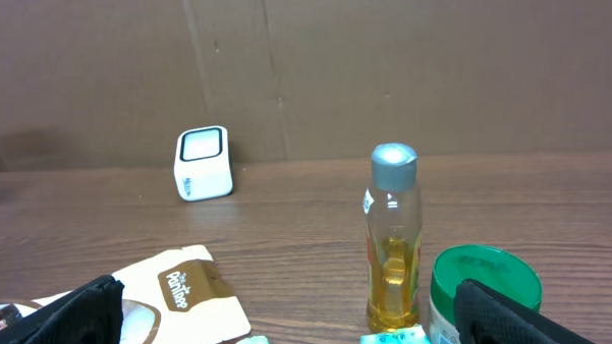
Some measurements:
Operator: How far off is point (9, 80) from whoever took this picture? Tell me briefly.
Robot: Approximately 70.2 cm.
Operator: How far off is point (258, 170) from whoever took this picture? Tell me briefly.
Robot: Approximately 63.0 cm.
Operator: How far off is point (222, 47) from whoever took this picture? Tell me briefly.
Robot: Approximately 58.3 cm.
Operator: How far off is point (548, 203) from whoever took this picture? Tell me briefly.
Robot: Approximately 42.8 cm.
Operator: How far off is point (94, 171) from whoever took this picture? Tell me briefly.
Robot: Approximately 73.0 cm.
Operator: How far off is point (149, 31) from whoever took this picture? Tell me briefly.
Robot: Approximately 59.4 cm.
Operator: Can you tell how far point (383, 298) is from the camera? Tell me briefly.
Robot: 26.6 cm from the camera.
